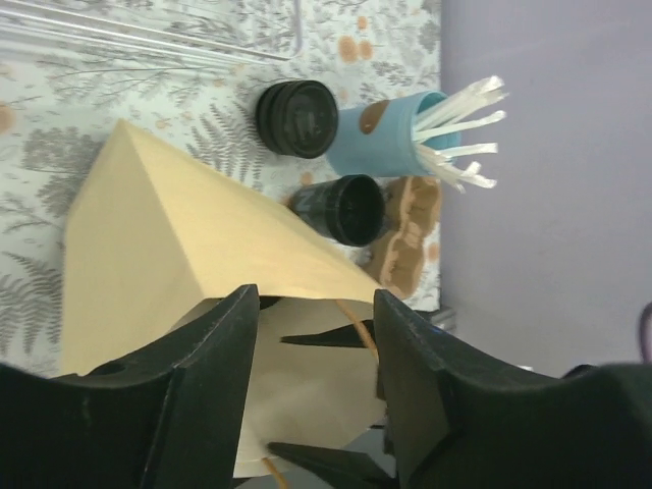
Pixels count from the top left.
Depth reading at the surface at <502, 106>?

720 mm.

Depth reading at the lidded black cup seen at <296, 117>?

475 mm.

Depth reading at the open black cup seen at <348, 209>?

522 mm.

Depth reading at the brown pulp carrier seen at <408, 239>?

660 mm.

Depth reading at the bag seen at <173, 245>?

209 mm.

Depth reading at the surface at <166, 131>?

438 mm.

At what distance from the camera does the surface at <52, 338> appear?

387 mm.

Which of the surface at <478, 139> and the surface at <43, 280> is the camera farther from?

The surface at <478, 139>.

